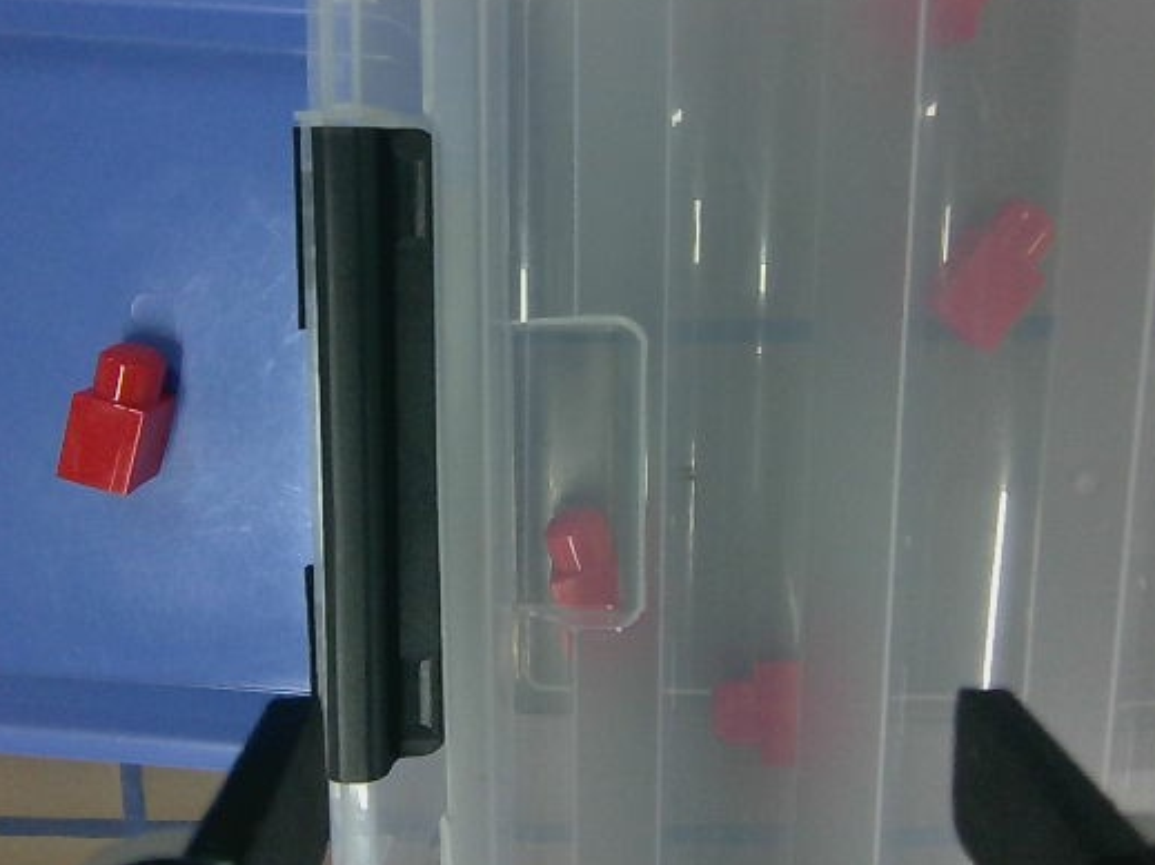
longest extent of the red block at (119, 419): 6.1 centimeters
